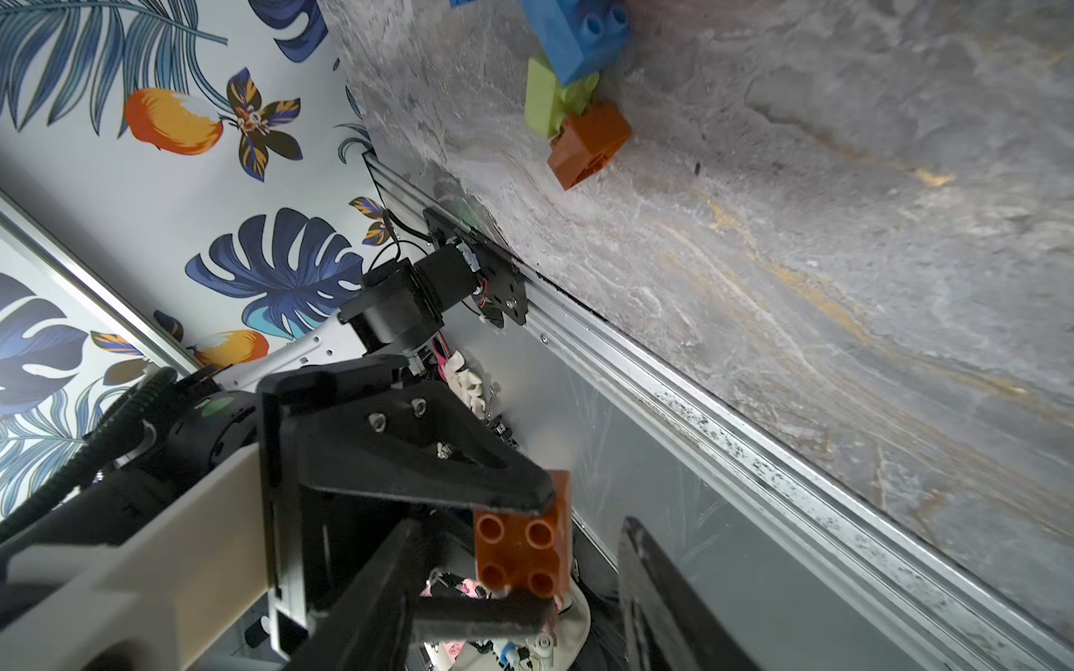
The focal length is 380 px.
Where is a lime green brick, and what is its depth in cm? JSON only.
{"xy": [554, 101], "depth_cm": 18.6}
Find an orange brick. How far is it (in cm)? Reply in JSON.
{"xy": [523, 548], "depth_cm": 11.3}
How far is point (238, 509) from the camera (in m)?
0.12
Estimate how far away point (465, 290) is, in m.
0.43
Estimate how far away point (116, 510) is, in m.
0.15
